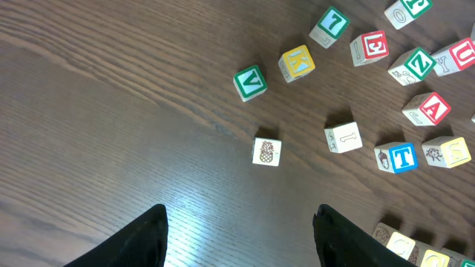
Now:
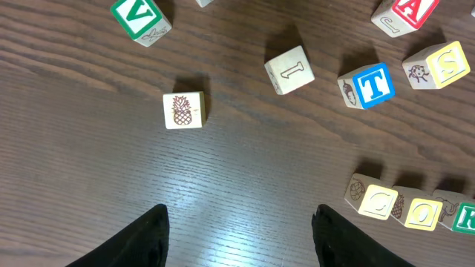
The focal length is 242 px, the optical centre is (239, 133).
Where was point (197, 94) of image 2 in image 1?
[280, 142]
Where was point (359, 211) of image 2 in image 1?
hidden
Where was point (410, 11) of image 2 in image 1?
[431, 112]
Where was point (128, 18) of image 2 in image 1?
[244, 84]
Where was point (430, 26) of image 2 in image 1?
[442, 122]
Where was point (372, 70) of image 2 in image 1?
[403, 146]
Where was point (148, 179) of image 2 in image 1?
[220, 198]
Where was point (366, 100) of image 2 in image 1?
[396, 167]
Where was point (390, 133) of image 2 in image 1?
[409, 195]
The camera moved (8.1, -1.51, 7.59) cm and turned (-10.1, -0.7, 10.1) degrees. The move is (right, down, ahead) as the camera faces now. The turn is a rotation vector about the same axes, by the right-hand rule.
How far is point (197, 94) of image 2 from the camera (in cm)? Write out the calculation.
In image 1: (280, 142)
Lens distortion: small
With the camera's turn undone = (280, 142) rotated by (10.1, 0.7, -10.1) degrees = (281, 92)
Parallax in x = 281 − 197 = 84 px
Pixels from centre = 281 − 239 = 42 px
Depth = (focal length × move right − pixels from centre × move ahead) / parallax = (242 × 8.1 − 42 × 7.59) / 84 = (1960.2 − 318.78) / 84 = 1641.42 / 84 = 19.5 cm
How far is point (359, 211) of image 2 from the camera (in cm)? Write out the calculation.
In image 1: hidden, so can't triangulate
Depth by eye ≈ 22.0 cm
